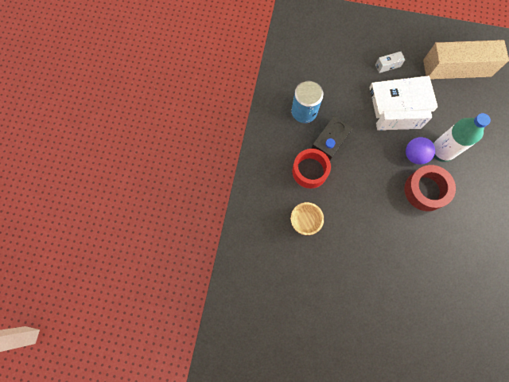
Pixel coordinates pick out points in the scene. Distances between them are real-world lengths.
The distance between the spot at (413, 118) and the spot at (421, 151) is 9cm.
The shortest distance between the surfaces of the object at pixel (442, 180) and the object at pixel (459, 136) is 4cm.
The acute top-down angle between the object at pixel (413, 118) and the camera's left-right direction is 2 degrees.
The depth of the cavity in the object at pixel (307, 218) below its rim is 3cm.
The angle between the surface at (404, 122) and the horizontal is 90 degrees.
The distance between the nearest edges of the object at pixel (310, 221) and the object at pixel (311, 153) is 5cm.
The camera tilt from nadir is 15 degrees.
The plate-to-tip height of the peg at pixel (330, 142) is 1cm.
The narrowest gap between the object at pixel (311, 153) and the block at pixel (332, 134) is 1cm.
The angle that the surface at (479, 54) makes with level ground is 0 degrees.
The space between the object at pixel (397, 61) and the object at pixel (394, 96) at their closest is 4cm.
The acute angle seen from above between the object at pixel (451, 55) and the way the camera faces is 89 degrees.
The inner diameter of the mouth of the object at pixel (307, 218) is 8cm.
